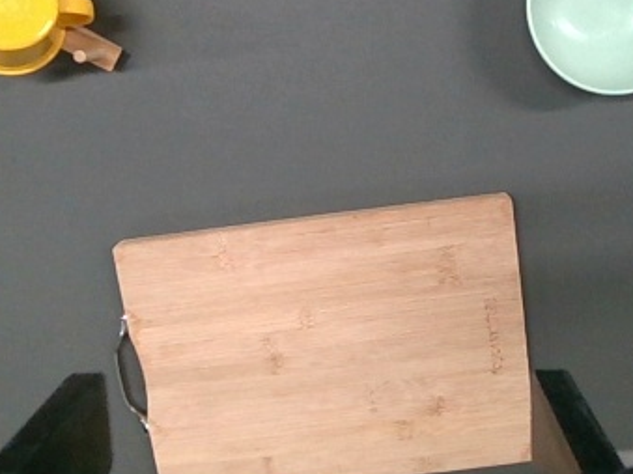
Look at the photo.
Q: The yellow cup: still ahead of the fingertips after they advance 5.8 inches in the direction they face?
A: Yes
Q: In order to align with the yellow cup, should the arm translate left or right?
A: Left!
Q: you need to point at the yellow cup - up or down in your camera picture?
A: It has to go up to point at the yellow cup.
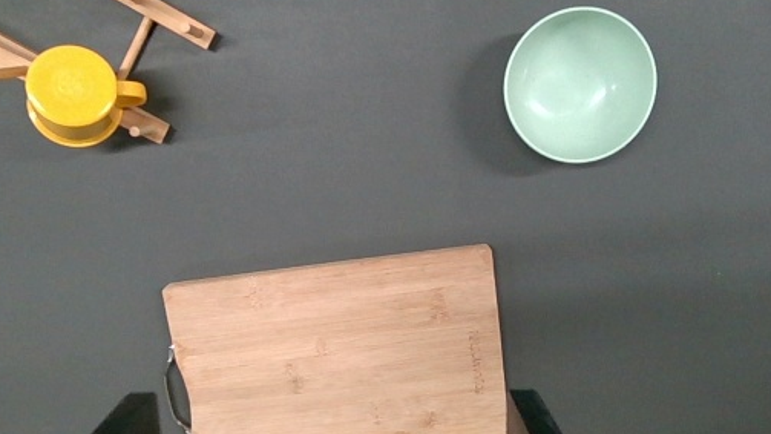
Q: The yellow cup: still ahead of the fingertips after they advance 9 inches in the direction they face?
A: Yes
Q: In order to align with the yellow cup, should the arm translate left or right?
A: Left!
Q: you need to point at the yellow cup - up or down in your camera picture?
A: It has to go up to point at the yellow cup.
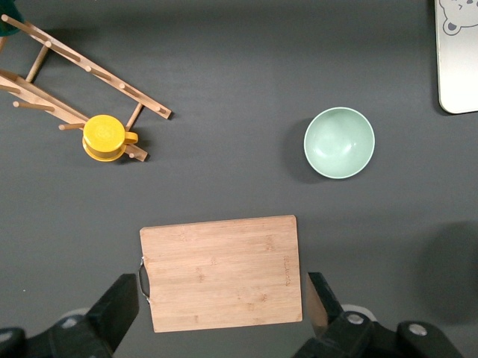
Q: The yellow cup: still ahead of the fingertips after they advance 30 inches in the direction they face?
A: No
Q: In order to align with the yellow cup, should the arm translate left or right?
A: Left!
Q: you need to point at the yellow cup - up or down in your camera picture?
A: It has to go up to point at the yellow cup.
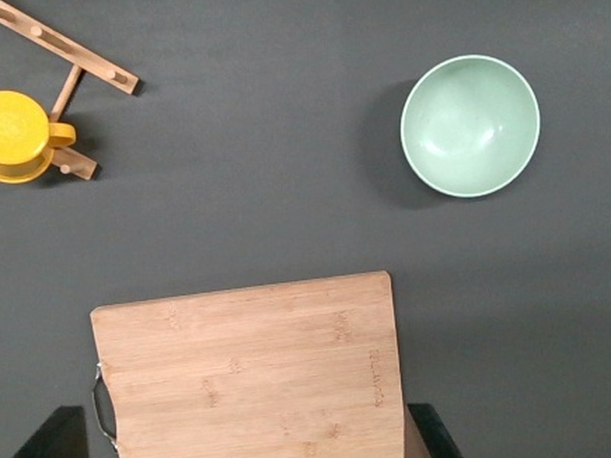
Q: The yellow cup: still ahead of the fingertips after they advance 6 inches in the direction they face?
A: Yes
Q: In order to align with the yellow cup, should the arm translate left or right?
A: Left!
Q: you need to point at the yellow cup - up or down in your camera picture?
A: It has to go up to point at the yellow cup.
